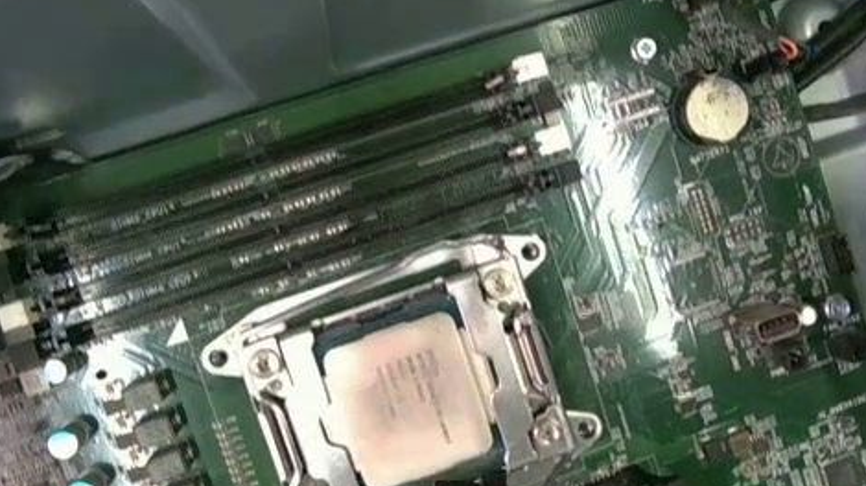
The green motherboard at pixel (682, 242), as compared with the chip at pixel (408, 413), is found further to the right in the image.
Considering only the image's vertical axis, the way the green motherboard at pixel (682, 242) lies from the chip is up.
